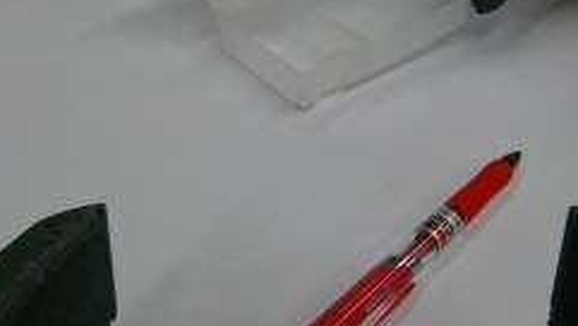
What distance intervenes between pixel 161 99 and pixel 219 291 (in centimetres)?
11.4

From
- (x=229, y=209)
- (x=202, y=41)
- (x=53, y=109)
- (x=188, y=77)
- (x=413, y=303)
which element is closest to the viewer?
(x=413, y=303)

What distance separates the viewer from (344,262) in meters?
0.19

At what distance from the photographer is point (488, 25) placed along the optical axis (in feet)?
1.08

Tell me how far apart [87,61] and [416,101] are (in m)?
0.17

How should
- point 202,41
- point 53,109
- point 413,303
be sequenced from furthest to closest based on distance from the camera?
1. point 202,41
2. point 53,109
3. point 413,303

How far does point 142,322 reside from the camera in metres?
0.17

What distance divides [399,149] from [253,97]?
0.250 feet

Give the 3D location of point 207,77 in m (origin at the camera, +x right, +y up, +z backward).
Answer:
(-0.042, 0.043, -0.270)

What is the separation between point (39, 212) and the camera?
0.20m

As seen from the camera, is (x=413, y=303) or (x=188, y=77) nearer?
(x=413, y=303)

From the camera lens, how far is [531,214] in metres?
0.21

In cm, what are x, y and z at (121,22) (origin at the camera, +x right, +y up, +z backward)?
(-9.7, 8.1, -30.5)

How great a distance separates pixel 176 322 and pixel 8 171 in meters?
0.10

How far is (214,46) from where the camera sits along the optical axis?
0.958 ft

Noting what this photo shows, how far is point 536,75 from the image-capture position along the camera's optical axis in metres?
0.29

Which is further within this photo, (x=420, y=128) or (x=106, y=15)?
(x=106, y=15)

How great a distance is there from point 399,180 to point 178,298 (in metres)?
0.10

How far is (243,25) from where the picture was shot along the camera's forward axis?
295 mm

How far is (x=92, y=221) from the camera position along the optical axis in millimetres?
84

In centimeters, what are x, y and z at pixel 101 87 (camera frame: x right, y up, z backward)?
(-9.2, 3.7, -25.9)

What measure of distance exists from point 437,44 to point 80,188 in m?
0.21

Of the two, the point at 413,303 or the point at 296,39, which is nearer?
the point at 413,303
